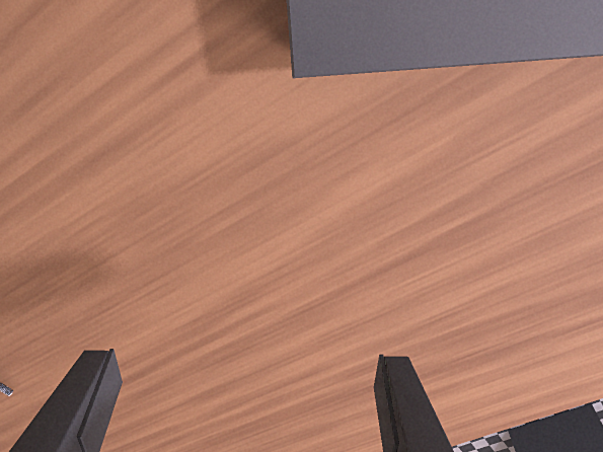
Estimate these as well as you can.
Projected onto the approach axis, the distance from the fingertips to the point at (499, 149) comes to 3.4 inches.
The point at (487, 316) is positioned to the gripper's right.
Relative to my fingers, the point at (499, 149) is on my right.
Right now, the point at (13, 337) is 6.9 inches from the gripper tips.
